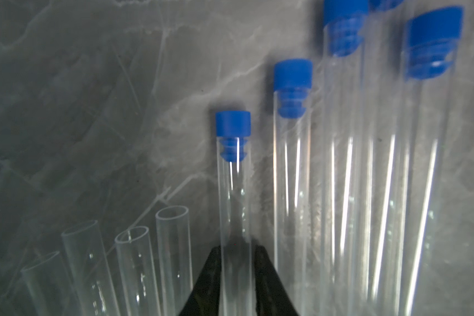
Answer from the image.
Estimate how far the blue stopper at column 292, row 71 lies from the test tube at column 233, row 121 in the physical scene. (Unit: mm)
31 millimetres.
In this picture, how far from the camera is the test tube at column 233, row 121 (mm)?
81 millimetres.
the blue stopper at column 292, row 71, width
(Unit: mm)
15 millimetres.
What's the depth of the blue stopper at column 292, row 71 in this frame (mm)?
73 millimetres.
